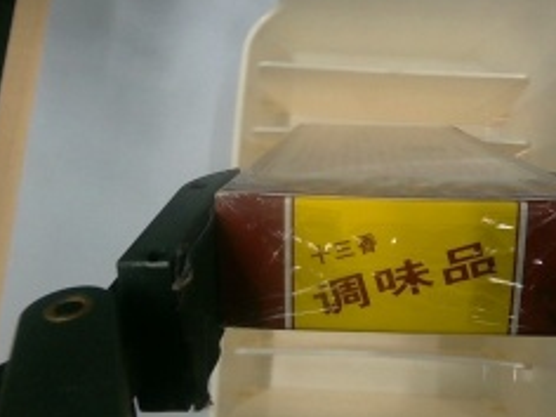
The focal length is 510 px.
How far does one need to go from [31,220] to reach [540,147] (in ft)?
0.879

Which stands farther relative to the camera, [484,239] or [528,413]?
[528,413]

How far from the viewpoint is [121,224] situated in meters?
0.297

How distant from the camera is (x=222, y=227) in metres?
0.084

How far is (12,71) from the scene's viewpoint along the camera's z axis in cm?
31.8

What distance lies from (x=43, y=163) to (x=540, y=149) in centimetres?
26.3

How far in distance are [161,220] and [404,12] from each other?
0.628 ft

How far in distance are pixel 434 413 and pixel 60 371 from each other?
22.1 centimetres

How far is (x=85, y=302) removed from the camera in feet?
0.237

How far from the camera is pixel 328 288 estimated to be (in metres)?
0.082

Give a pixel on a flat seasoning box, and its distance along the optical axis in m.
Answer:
(404, 262), 0.079 m

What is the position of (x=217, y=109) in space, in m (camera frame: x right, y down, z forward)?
(-0.033, -0.057, 0.299)

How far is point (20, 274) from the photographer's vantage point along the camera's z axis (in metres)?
0.301

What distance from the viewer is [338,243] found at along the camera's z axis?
0.262ft

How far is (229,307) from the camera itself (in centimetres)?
8.7

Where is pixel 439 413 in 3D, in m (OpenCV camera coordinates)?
(0.078, 0.098, 0.241)

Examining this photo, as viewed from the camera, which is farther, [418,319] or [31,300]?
[31,300]

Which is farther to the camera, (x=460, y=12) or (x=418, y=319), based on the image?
(x=460, y=12)
